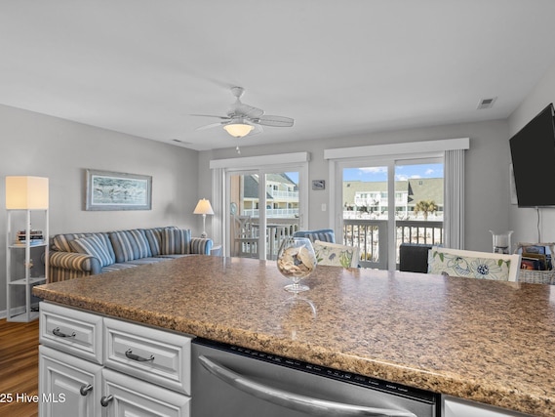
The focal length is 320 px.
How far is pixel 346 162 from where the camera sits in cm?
514

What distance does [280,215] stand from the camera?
583 cm

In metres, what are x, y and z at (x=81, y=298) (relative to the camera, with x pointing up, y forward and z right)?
(-0.32, 1.15, -0.69)

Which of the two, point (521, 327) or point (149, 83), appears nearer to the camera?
point (521, 327)

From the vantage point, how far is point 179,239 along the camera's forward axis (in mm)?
5327

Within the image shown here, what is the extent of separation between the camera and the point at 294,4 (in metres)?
1.81

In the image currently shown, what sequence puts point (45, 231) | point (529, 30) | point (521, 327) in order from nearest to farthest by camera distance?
point (521, 327) < point (529, 30) < point (45, 231)

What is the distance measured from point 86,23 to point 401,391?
2558 millimetres

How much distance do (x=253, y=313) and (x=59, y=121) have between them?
4493 mm

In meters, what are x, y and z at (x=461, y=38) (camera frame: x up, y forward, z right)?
(1.16, 2.13, 1.26)

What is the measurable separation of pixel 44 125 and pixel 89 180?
33.0 inches

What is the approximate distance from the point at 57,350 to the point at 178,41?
198 cm

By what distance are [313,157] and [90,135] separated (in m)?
3.33

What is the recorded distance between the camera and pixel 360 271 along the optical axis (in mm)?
1614

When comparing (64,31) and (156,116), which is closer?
(64,31)

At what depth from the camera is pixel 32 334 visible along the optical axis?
127 inches

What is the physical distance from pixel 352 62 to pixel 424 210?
286 centimetres

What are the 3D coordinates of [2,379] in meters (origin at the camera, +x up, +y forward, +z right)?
(-1.23, 2.36, -1.97)

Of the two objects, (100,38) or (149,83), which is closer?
(100,38)

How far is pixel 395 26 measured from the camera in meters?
2.02

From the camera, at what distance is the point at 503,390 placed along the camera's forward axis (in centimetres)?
55

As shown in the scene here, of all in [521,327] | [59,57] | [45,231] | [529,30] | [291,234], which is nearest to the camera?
[521,327]

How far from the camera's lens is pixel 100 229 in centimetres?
477
